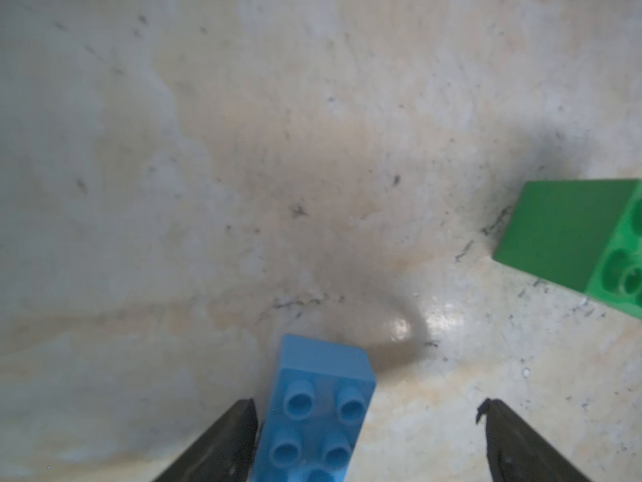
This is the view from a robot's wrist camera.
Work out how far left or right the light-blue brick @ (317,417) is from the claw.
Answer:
left: 1.4cm
